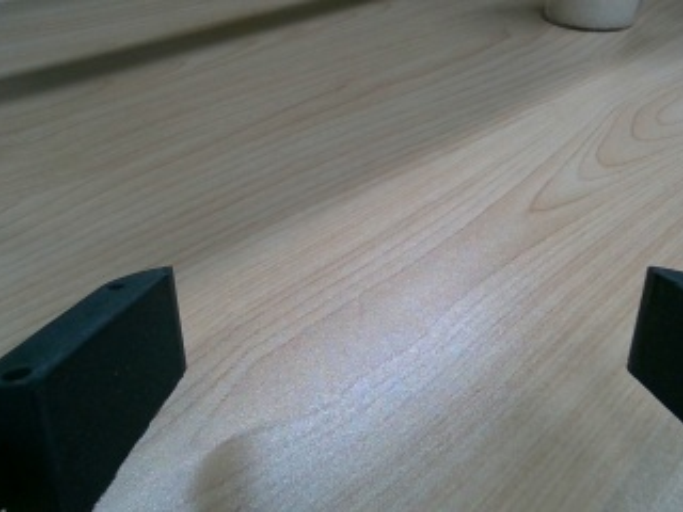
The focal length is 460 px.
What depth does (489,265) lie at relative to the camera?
18.5cm

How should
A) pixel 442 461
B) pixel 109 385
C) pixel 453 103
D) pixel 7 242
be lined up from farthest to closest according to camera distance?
pixel 453 103 > pixel 7 242 > pixel 442 461 > pixel 109 385

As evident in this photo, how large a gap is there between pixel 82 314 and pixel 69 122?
25.9 centimetres

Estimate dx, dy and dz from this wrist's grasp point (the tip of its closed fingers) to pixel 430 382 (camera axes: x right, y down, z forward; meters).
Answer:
(0.014, 0.033, 0.034)

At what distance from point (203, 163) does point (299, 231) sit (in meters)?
0.079

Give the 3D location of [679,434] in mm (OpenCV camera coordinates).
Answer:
(99, 52, 131)

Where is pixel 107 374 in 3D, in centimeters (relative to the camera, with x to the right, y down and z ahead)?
(-3.5, 1.8, 7.1)

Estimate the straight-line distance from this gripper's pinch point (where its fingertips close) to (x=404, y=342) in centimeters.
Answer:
5.2

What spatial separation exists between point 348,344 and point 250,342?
34 millimetres

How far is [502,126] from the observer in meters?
0.266

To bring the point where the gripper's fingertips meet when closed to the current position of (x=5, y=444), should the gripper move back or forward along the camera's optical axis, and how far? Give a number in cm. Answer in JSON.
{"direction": "back", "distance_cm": 5.4}

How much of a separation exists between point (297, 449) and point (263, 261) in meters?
0.081

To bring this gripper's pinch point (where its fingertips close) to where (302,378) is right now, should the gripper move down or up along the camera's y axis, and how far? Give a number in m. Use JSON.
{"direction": "down", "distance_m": 0.032}

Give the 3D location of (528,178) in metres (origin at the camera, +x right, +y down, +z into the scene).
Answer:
(0.094, -0.039, 0.228)

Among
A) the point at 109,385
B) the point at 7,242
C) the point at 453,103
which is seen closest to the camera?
the point at 109,385

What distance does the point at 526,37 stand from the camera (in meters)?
0.371

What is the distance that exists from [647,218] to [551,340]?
0.091 m

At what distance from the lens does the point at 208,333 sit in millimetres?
163

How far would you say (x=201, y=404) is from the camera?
143 millimetres

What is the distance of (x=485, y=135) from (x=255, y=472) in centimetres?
21.0

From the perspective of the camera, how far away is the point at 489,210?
211 mm

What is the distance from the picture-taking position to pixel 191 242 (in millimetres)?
199

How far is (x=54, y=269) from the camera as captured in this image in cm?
19.0

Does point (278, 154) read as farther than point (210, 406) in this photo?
Yes

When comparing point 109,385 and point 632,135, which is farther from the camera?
point 632,135

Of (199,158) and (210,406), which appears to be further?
(199,158)

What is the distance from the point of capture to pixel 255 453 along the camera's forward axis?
131 millimetres
